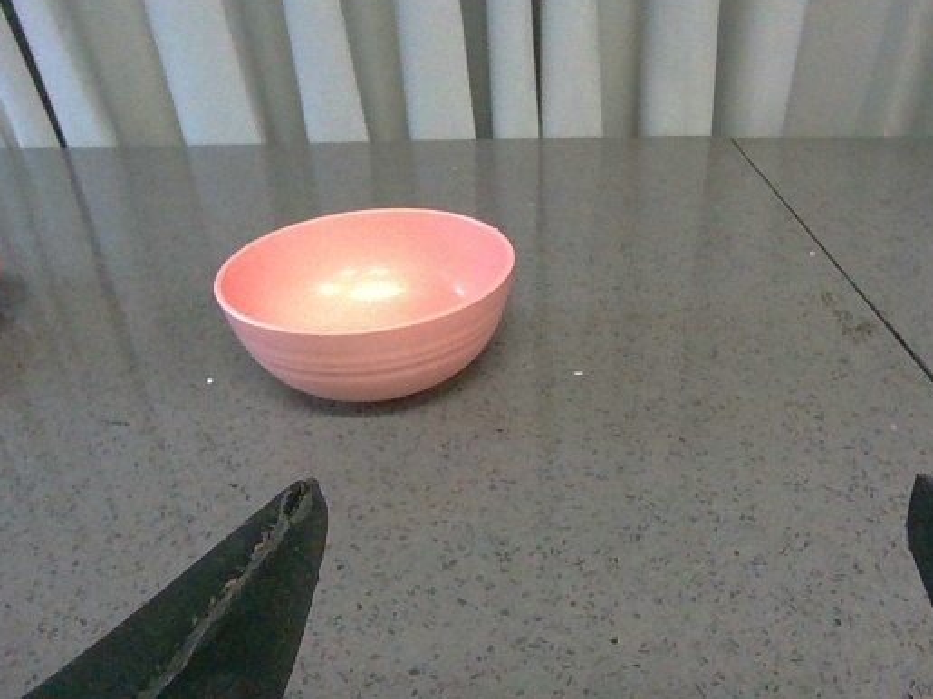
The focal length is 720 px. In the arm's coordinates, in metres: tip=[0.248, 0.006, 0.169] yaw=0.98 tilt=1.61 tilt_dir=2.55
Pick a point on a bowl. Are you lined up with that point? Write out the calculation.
Bowl: at (366, 303)
Going straight down, the gripper lands: below the picture
Error right in the picture ≈ -0.105 m
Error up in the picture ≈ 0.275 m
Picture right, in the arm's axes = (cos(yaw), sin(yaw)) = (cos(0.98), sin(0.98)) = (0.557, 0.830)
Picture up, in the arm's axes = (-sin(yaw), cos(yaw)) = (-0.830, 0.557)
Move = error right × picture right + error up × picture up = -0.105 × (0.557, 0.830) + 0.275 × (-0.830, 0.557) = (-0.287, 0.066) m
New position = tip + move = (0.248, 0.006) + (-0.287, 0.066) = (-0.039, 0.072) m
Distance to move = √((-0.287)² + 0.066²) = 0.294 m
Lined up (within 0.02 m)? 0.294 ≥ 0.02, so no
